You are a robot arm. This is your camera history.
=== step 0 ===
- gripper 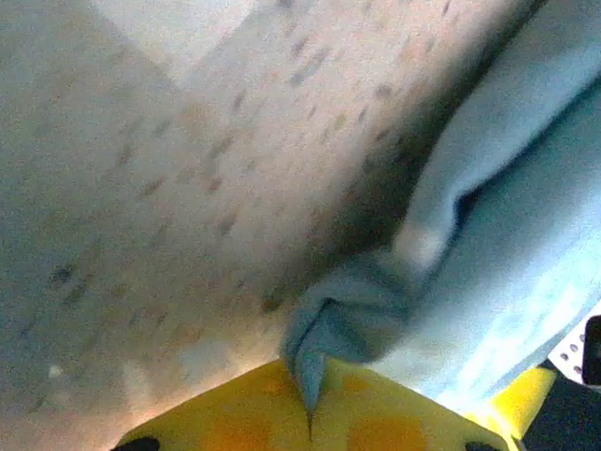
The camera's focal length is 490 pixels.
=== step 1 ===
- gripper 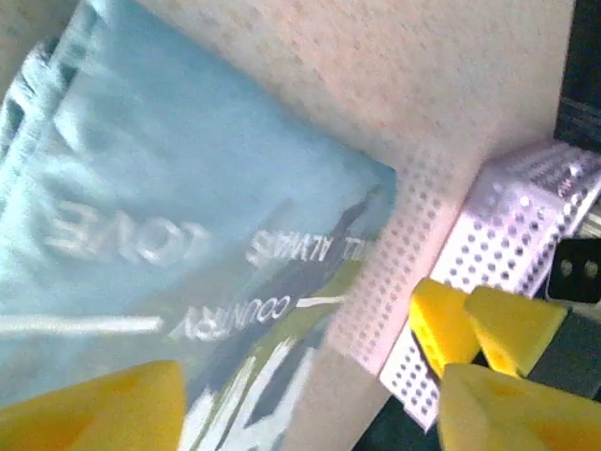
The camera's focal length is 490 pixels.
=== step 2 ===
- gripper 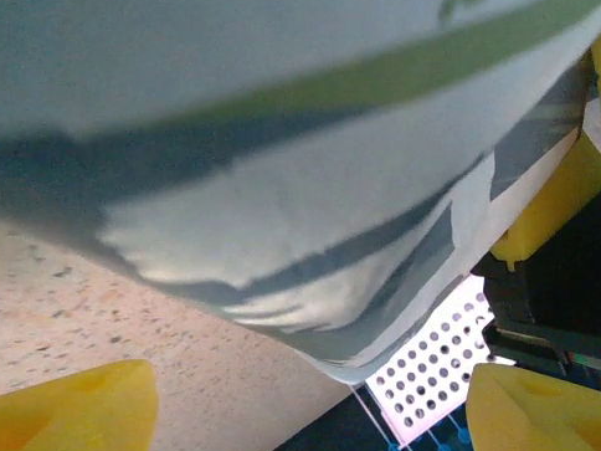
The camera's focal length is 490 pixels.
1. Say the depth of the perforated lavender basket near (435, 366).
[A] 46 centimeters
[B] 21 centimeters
[A]
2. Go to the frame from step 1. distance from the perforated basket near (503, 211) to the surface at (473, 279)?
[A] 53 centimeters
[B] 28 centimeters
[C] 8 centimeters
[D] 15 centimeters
[C]
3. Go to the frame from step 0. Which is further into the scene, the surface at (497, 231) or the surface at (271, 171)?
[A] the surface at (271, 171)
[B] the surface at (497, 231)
[B]
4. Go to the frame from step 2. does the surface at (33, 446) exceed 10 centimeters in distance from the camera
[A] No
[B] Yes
[A]
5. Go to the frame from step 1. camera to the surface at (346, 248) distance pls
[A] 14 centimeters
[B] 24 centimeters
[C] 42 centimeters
[B]
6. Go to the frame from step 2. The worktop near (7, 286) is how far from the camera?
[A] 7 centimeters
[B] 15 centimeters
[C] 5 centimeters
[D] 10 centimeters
[D]
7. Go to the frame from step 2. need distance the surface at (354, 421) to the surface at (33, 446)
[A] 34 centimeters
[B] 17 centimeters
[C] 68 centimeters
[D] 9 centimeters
[C]
